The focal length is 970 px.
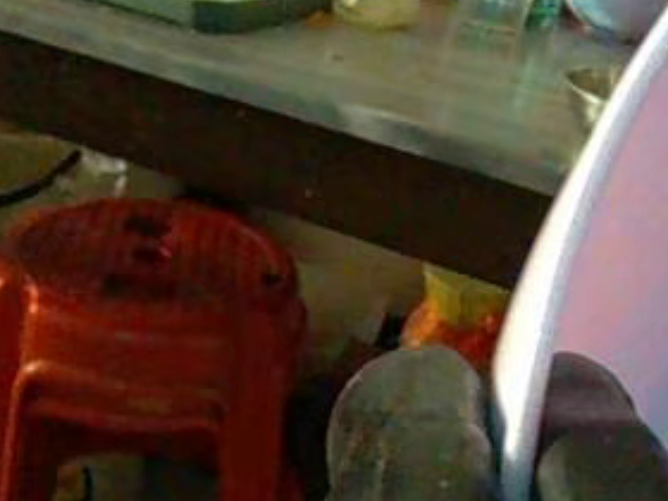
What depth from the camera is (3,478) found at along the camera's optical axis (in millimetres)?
901

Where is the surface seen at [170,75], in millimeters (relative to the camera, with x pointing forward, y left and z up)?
(637, 102, 110)

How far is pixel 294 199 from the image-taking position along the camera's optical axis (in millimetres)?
654

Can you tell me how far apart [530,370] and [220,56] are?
0.593 m

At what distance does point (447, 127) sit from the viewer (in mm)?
579

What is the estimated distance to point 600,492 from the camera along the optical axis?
0.216 ft

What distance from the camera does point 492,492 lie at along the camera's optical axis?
0.219ft

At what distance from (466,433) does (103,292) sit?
0.841m

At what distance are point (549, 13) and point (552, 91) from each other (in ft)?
0.827

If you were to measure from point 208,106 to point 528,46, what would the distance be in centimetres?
35.4

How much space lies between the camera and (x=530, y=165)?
551 millimetres

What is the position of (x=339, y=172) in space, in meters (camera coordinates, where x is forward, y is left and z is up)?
(0.622, -0.005, 0.048)

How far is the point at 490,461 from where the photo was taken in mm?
71

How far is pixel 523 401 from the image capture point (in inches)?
2.92

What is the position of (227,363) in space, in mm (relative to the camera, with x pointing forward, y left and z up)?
(883, 94, -102)

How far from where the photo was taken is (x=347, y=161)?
2.021ft
